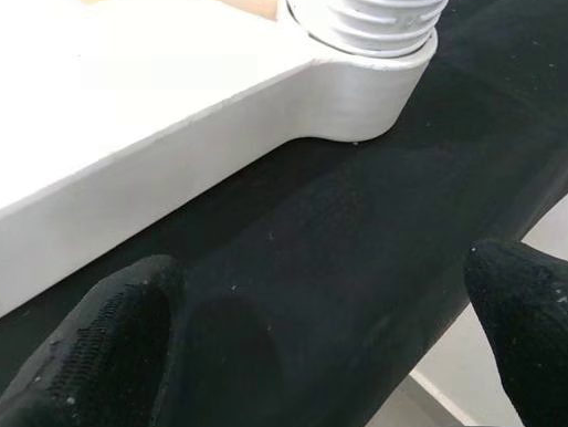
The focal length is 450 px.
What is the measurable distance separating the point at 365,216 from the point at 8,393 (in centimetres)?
11.9

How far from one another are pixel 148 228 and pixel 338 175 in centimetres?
6.9

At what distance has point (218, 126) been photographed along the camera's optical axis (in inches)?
5.31

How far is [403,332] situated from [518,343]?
6.1cm

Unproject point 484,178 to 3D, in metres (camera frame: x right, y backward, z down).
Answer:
(0.080, -0.180, -0.014)

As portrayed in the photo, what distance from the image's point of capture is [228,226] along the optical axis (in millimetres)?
146

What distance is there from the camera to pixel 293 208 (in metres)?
0.155

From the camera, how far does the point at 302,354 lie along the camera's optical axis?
127 mm

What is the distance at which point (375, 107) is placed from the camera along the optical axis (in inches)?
6.44

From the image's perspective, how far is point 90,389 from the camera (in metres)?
0.065

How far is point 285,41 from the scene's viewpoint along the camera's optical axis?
0.492ft

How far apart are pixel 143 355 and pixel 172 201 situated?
0.073 metres

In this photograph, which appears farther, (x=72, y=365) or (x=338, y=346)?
(x=338, y=346)

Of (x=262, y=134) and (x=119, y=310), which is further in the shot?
(x=262, y=134)

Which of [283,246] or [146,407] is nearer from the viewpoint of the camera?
[146,407]

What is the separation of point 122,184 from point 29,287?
0.036 metres

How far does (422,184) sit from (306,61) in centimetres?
6.5

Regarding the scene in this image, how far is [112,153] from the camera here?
111 millimetres

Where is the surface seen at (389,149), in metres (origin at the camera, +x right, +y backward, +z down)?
(0.042, -0.180, -0.025)

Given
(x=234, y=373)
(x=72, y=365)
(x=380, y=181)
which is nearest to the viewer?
(x=72, y=365)

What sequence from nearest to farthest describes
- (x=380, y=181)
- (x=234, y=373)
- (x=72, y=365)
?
1. (x=72, y=365)
2. (x=234, y=373)
3. (x=380, y=181)

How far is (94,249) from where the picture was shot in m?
0.129

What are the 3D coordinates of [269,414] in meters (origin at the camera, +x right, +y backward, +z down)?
(-0.004, -0.115, 0.050)
